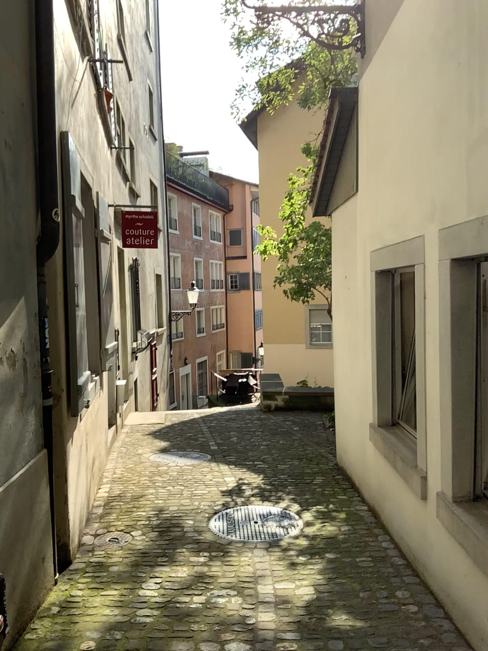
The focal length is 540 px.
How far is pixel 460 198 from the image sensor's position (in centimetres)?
237

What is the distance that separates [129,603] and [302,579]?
0.97 m

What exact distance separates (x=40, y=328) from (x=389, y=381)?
2568 mm

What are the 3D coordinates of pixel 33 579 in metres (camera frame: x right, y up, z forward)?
(-1.10, -1.33, 2.81)

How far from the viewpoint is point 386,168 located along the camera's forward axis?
362 centimetres

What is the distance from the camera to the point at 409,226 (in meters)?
3.12

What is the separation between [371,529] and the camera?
3.92 metres

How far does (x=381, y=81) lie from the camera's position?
380 centimetres

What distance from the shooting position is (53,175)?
307 centimetres

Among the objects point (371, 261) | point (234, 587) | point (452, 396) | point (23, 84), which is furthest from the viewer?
point (371, 261)

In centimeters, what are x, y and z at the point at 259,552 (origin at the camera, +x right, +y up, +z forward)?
(9, -150, 356)

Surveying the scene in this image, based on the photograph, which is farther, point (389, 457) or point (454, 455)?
point (389, 457)

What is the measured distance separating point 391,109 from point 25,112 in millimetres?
2210

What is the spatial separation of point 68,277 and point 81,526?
189 centimetres

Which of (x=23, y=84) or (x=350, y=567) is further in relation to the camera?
(x=350, y=567)

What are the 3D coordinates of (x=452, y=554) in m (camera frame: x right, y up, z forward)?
(0.99, -1.10, 2.58)

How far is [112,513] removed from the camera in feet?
14.4

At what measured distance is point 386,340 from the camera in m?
4.19

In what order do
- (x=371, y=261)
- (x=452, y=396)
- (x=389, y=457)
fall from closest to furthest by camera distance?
(x=452, y=396)
(x=389, y=457)
(x=371, y=261)

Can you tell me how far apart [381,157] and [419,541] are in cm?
248

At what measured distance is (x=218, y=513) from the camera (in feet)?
14.2

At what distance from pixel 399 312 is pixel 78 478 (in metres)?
2.66

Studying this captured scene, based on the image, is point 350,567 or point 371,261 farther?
point 371,261
